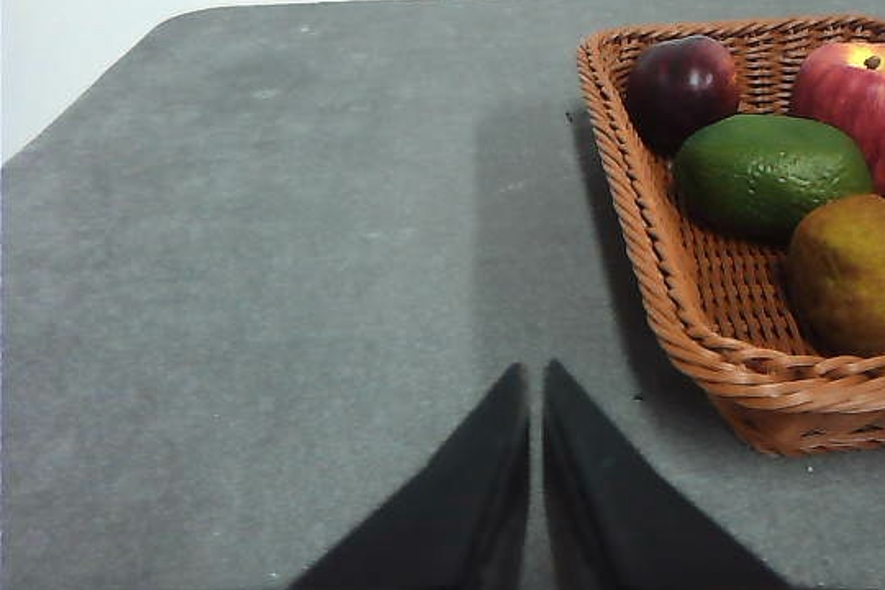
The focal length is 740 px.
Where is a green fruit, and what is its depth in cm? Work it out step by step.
Pixel: (751, 172)
Opposite edges: (692, 212), (840, 131)
Size in pixels = √((840 − 692)² + (212 − 131)²) = 169 px
Real size ≈ 7.1 cm
Distance = focal length × real size / size in pixels = 740 × 7.1 / 169 = 31.1 cm
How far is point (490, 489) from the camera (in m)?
0.083
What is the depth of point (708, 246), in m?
0.338
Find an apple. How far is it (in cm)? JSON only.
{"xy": [875, 90], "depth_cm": 33.2}
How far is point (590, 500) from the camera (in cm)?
8.1
